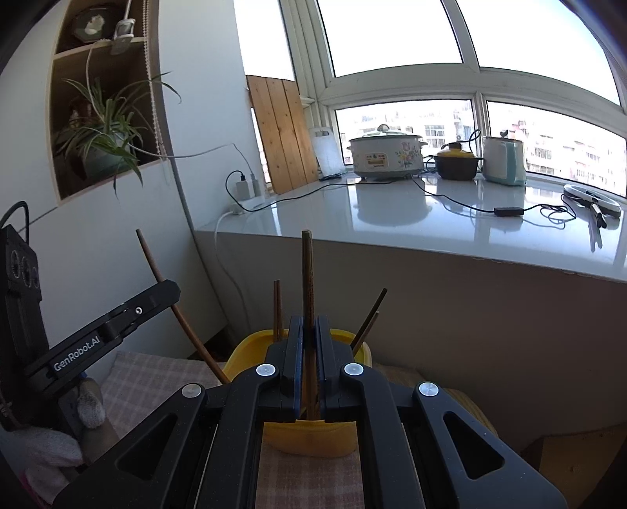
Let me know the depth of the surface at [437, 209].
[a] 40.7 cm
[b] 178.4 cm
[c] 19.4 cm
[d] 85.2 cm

[a]

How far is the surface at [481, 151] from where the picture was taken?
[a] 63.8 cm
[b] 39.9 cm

[a]

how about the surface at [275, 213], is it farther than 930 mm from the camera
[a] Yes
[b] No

[b]

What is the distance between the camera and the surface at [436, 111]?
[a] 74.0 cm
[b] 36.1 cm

[a]

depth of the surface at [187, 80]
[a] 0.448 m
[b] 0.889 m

[a]

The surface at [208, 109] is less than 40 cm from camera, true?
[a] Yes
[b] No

[b]

